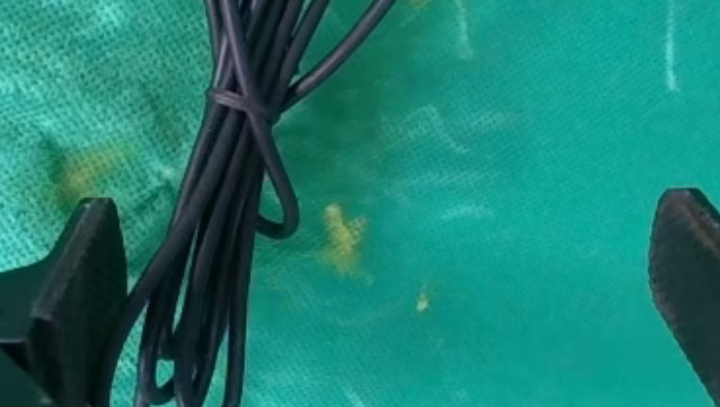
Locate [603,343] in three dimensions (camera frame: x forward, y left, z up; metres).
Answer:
(0.216, -0.060, -0.035)

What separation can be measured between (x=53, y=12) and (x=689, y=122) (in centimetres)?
14.9

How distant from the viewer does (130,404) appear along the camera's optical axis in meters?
0.172

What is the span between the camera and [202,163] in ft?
0.501

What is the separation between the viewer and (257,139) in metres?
0.152

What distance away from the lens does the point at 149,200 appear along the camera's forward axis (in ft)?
0.544

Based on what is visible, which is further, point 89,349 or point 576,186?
point 576,186

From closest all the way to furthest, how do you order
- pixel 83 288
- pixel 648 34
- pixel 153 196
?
pixel 83 288
pixel 153 196
pixel 648 34

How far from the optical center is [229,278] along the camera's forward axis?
0.162 m

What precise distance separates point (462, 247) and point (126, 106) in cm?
8.0

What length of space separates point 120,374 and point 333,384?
46 millimetres

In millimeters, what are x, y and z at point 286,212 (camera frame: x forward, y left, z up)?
(166, 14, -2)

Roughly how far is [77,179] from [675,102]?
13.9 cm

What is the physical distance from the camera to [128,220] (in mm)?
165

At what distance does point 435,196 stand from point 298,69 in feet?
0.148

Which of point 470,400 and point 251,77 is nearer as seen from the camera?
point 251,77

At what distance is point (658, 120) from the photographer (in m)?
0.206

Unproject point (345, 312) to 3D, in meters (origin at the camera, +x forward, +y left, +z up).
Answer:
(0.185, 0.003, -0.023)

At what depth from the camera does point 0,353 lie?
101mm

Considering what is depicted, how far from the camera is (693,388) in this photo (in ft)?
0.760

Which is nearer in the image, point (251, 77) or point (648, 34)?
point (251, 77)

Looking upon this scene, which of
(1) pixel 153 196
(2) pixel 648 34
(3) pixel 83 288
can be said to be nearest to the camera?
(3) pixel 83 288
